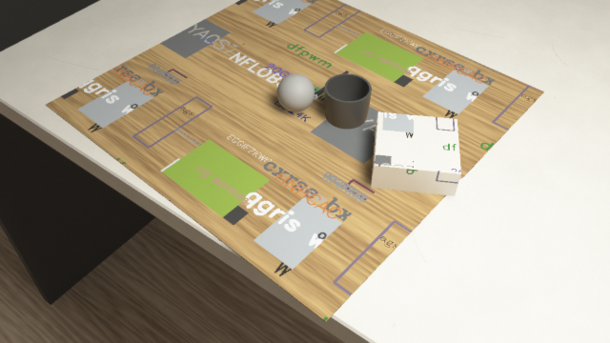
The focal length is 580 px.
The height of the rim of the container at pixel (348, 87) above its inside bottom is 34 mm.
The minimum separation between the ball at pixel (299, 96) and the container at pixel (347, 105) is 11 mm.
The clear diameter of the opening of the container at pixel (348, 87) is 43 mm.
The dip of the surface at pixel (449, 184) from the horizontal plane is 90 degrees.
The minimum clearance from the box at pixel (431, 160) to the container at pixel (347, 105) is 18 mm.
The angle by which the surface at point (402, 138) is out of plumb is 90 degrees.
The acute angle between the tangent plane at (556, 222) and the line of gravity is 90 degrees.
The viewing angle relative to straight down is 44 degrees.
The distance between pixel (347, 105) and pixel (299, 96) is 51 mm.
